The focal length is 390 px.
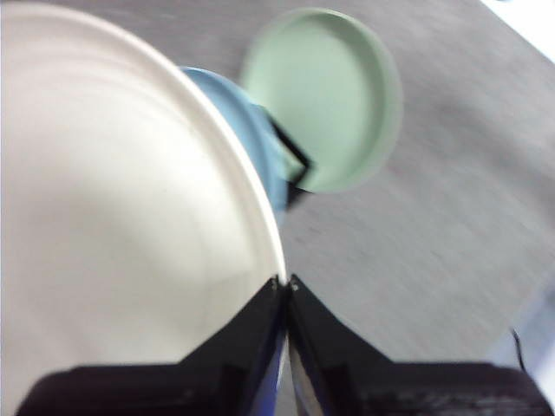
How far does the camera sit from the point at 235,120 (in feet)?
1.183

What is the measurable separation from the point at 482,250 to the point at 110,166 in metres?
0.518

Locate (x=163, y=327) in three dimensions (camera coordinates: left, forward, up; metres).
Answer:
(0.048, 0.158, -0.048)

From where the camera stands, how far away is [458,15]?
0.779m

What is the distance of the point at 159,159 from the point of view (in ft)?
0.481

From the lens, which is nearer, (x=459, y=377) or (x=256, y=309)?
(x=459, y=377)

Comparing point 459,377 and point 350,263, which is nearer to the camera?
point 459,377

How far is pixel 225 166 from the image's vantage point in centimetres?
14.3

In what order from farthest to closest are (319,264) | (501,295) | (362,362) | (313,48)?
(501,295), (319,264), (313,48), (362,362)

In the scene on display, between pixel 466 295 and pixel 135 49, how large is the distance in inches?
19.26

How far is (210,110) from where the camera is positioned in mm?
137

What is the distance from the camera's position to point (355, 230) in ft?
1.675

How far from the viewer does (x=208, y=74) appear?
341 mm

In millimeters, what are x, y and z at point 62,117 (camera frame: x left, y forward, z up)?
(83, 149, 34)

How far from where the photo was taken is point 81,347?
166 mm

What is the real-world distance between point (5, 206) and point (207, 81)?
0.740ft

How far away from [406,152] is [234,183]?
19.40 inches
